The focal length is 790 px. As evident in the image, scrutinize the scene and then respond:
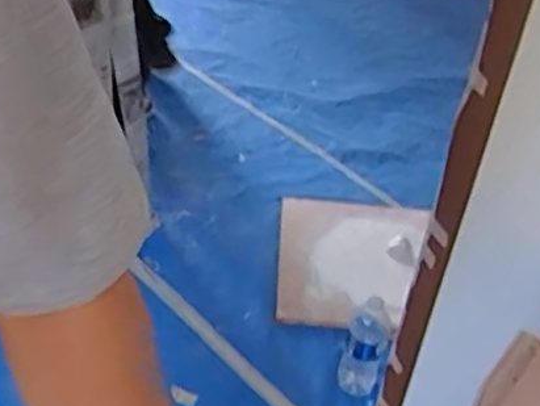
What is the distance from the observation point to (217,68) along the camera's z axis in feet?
9.003

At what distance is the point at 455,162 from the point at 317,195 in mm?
1060

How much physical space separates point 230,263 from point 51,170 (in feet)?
5.395

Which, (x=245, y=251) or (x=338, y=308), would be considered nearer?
(x=338, y=308)

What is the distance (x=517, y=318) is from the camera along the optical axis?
1.191 metres

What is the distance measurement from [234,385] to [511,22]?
101.6 centimetres

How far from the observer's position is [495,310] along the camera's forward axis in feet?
4.003

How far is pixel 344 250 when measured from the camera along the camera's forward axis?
200.6 cm

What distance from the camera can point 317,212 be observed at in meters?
2.144

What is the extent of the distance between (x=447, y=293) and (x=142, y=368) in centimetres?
92.0

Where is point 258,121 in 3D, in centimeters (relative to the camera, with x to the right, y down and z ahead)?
(-3.7, -25.9, 253.3)

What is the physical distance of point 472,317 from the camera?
1.262 m

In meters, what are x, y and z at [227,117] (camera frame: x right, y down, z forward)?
(-0.136, -0.275, 2.568)

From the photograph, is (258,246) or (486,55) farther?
(258,246)

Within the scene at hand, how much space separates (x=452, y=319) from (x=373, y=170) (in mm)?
1202

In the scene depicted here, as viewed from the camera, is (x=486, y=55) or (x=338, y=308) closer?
(x=486, y=55)

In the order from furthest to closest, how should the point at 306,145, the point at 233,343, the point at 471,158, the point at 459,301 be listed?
the point at 306,145 → the point at 233,343 → the point at 459,301 → the point at 471,158

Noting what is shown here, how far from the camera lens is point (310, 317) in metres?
1.830

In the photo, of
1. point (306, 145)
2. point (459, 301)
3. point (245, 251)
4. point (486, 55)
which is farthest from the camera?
point (306, 145)

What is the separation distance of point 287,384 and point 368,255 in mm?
454

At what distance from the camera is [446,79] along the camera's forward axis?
9.272 ft

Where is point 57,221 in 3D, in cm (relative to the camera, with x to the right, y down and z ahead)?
(-10.1, 0.9, 37.6)

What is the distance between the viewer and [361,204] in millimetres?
2179
